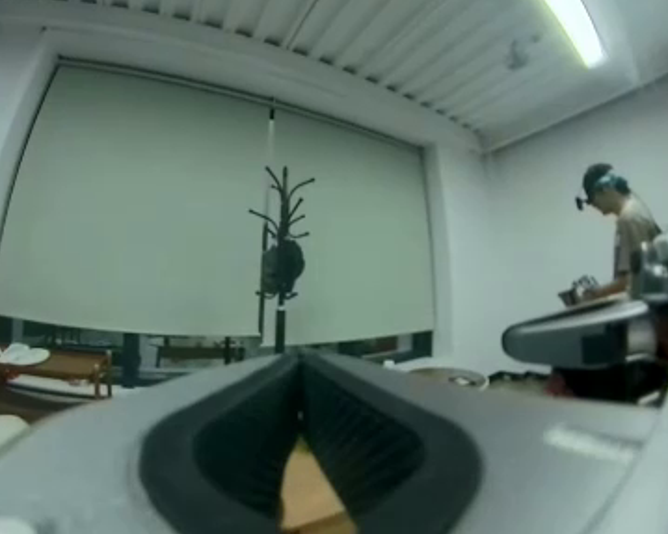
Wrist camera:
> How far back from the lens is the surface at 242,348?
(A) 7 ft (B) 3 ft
A
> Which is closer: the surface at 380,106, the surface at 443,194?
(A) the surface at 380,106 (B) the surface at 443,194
A
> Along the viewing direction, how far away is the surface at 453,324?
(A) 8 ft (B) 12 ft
A
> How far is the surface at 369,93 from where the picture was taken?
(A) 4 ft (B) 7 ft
B
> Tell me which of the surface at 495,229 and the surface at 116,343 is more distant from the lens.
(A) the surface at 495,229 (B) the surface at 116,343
A
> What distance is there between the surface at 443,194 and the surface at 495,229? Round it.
3 ft
